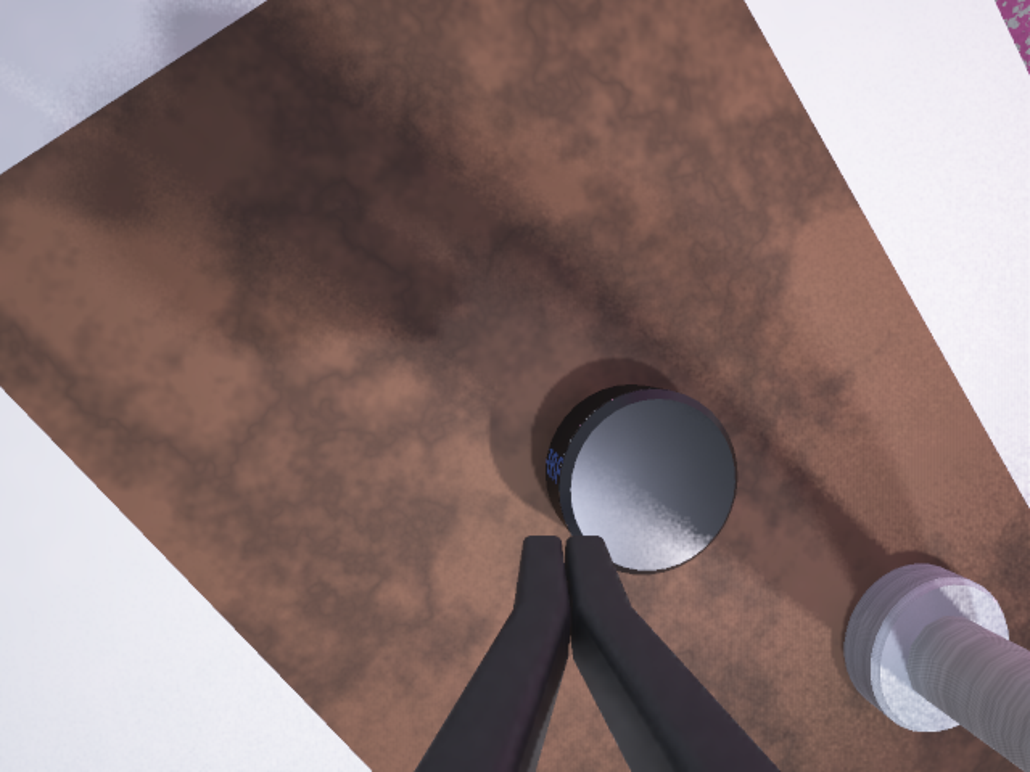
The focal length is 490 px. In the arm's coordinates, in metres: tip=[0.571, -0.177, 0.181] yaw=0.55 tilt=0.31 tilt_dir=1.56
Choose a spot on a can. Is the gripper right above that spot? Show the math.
Can: pixel (642, 475)
Where the gripper would land: (490, 443)
Error right in the picture ≈ 0.063 m
Error up in the picture ≈ -0.010 m
Picture right, in the arm's axes = (cos(yaw), sin(yaw)) = (cos(0.55), sin(0.55)) = (0.853, 0.523)
Picture up, in the arm's axes = (-sin(yaw), cos(yaw)) = (-0.523, 0.853)
Move = error right × picture right + error up × picture up = 0.063 × (0.853, 0.523) + (-0.010) × (-0.523, 0.853) = (0.059, 0.024) m
New position = tip + move = (0.571, -0.177) + (0.059, 0.024) = (0.630, -0.153) m
Distance to move = √(0.059² + 0.024²) = 0.064 m
Lined up (within 0.02 m)? 0.064 ≥ 0.02, so no
